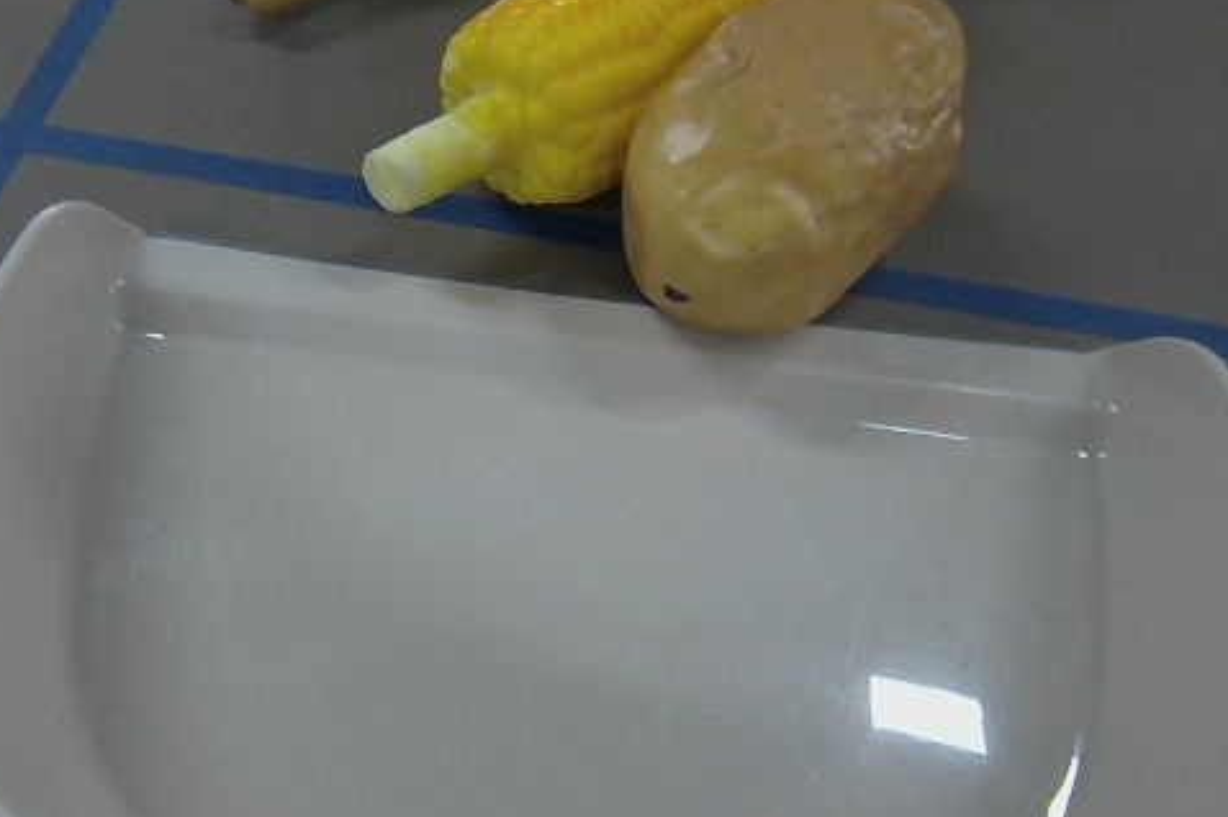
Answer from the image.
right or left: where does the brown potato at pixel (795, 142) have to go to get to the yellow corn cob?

left

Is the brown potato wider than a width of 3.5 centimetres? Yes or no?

yes

